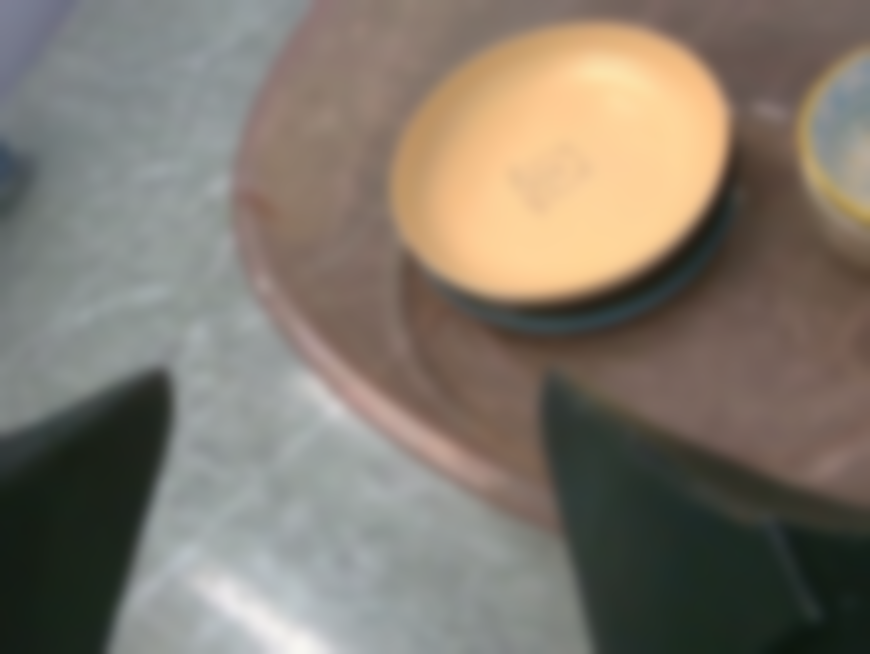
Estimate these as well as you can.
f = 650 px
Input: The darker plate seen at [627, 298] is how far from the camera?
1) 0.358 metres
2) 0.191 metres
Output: 1)
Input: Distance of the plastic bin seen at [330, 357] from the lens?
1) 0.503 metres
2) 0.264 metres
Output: 2)
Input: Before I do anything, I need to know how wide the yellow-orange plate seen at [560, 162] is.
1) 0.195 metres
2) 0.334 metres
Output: 1)
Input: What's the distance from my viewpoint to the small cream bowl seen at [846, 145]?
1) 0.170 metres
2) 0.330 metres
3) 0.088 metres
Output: 2)
